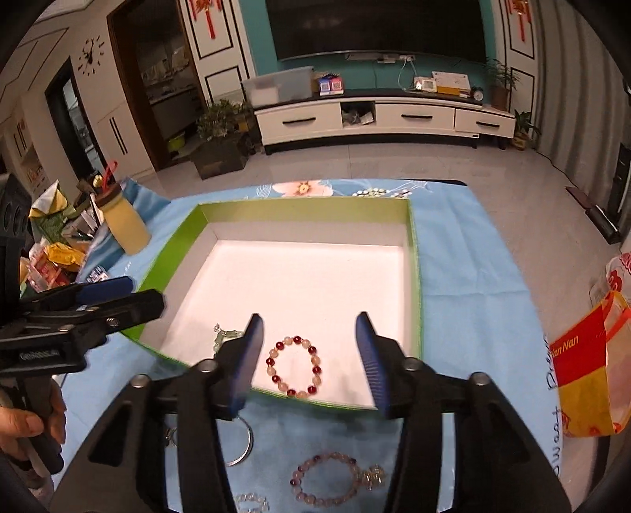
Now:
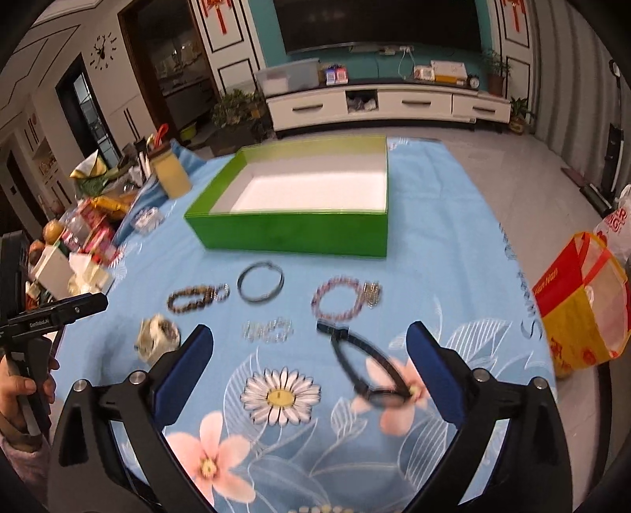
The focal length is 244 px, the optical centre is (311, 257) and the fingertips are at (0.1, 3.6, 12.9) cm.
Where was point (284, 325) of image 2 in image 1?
[258, 501]
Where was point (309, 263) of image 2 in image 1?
[288, 420]
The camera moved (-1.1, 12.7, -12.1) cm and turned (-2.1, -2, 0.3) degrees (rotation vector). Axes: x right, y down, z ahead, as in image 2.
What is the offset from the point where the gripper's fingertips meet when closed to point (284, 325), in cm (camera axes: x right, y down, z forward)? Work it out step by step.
In image 1: (258, 501)
Lens distortion: too large to triangulate
Depth by eye ≈ 25.1 cm
Right of the camera ≈ -2.8 cm
Down from the camera ≈ 7.3 cm
Offset = (right, down, depth) - fingertips = (-2.8, 7.3, 25.1) - (0.1, 3.6, 12.9) = (-2.9, 3.7, 12.2) cm
Is that point where the fingertips would close? no
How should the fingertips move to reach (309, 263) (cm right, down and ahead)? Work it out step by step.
In image 1: (288, 420)
Lens distortion: too large to triangulate
Depth by eye ≈ 30.3 cm
Right of the camera = (x - centre x) · depth / focal length = (309 - 311) · 30.3 / 244 = -0.2 cm
Down from the camera = (y - centre y) · depth / focal length = (263 - 257) · 30.3 / 244 = 0.7 cm
Offset = (right, down, depth) - fingertips = (-0.2, 0.7, 30.3) - (0.1, 3.6, 12.9) = (-0.3, -2.9, 17.4) cm
Is that point where the fingertips would close? no
